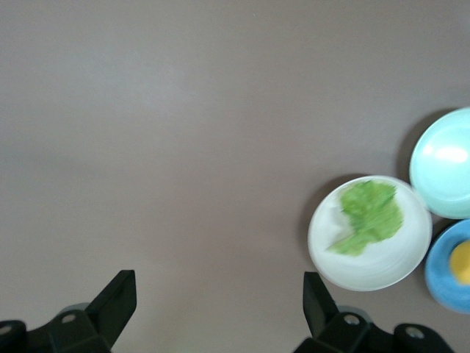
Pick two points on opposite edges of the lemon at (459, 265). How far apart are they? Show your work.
True span ≈ 6.9 cm
Edge pixels: (459, 244), (459, 282)
Apparent span = 282 − 244 = 38 px
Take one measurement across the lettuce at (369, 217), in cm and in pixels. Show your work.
True span ≈ 14.4 cm
Edge pixels: (361, 253), (378, 182)
Apparent span = √((378 − 361)² + (253 − 182)²) = 73 px
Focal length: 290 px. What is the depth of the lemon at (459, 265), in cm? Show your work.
Depth = focal length × true span / apparent span = 290 × 6.9 / 38 = 52.7 cm
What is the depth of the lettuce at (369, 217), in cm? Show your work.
Depth = focal length × true span / apparent span = 290 × 14.4 / 73 = 57.2 cm
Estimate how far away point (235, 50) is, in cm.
50.6
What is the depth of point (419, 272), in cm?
57.3
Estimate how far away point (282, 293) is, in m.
0.588
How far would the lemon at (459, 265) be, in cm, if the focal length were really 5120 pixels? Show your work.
Depth = focal length × true span / apparent span = 5120 × 6.9 / 38 = 929.7 cm
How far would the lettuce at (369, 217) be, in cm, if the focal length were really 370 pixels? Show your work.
Depth = focal length × true span / apparent span = 370 × 14.4 / 73 = 73.0 cm
